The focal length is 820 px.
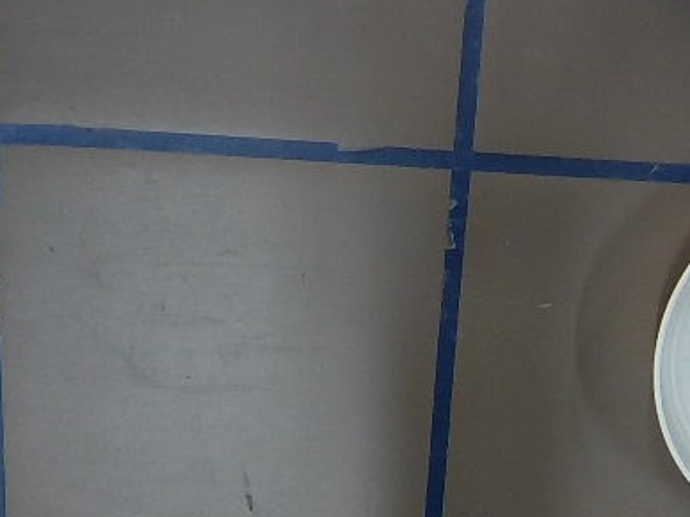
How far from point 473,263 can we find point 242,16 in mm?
170

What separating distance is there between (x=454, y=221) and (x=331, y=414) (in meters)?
0.124

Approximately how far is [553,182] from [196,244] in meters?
0.188

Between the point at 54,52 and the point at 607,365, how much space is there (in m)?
0.327

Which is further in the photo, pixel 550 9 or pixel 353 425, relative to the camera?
pixel 353 425

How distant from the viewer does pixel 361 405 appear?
17.48 inches

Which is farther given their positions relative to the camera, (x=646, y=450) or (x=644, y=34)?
(x=646, y=450)

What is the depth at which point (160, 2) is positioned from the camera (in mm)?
416

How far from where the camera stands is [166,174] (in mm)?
428

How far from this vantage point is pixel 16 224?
0.432 metres

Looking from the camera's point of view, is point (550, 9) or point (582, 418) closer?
point (550, 9)

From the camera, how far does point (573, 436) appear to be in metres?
0.445

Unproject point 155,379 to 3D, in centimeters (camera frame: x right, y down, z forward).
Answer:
(-10.1, 6.5, 44.3)

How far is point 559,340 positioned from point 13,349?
290 millimetres

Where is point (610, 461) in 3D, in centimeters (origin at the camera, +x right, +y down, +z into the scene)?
(14.8, 11.3, 44.7)

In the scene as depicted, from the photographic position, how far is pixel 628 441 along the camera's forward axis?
44.5 cm

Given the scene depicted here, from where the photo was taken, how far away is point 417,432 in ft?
1.463

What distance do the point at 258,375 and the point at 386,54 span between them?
18.0cm

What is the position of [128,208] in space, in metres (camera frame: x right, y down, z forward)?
(-0.110, -0.025, 0.430)

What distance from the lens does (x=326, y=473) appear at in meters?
0.450

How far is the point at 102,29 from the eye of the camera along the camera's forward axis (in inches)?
16.46
